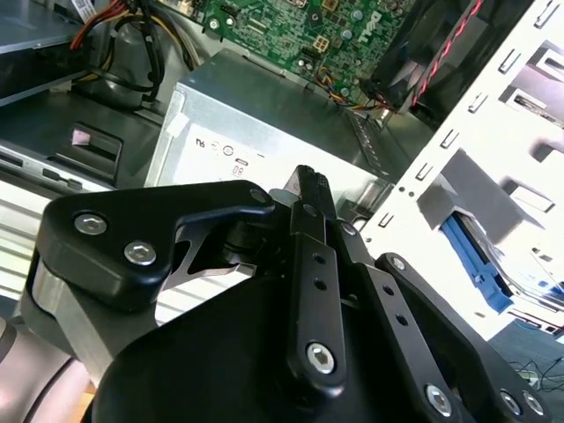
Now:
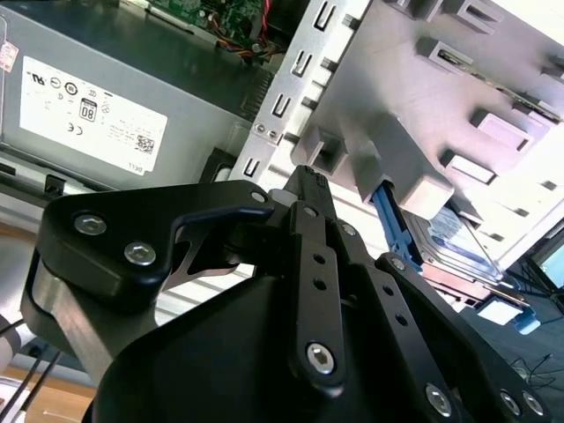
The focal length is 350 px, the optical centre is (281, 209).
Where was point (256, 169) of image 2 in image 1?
[389, 222]
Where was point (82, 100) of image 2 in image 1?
[235, 160]
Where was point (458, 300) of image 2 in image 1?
[539, 326]
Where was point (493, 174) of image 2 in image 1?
[552, 203]
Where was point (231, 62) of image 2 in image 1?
[326, 107]
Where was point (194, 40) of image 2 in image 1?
[290, 86]
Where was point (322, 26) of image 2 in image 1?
[473, 110]
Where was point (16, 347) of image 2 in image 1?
hidden
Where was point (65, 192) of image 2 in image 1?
hidden
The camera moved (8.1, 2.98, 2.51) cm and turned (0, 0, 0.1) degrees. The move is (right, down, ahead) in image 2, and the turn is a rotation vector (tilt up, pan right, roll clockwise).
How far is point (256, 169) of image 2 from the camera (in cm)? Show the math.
In image 1: (389, 222)
Lens distortion: small
Corrected for the turn = (389, 222) rotated by (0, 0, -0.1) degrees = (389, 222)
Parallax in x = 389 - 256 = 133 px
Pixels from centre = 389 - 281 = 108 px
Depth = (focal length * move right - pixels from centre * move ahead) / parallax = (350 * 8.1 - 108 * 2.51) / 133 = (2835 - 271.08) / 133 = 2563.92 / 133 = 19.3 cm
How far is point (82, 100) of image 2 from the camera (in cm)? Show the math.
In image 1: (235, 160)
Lens distortion: small
Corrected for the turn = (235, 160) rotated by (0, 0, -0.1) degrees = (235, 160)
Parallax in x = 235 - 82 = 153 px
Pixels from centre = 235 - 281 = -46 px
Depth = (focal length * move right - pixels from centre * move ahead) / parallax = (350 * 8.1 - (-46) * 2.51) / 153 = (2835 - (-115.46)) / 153 = 2950.46 / 153 = 19.3 cm
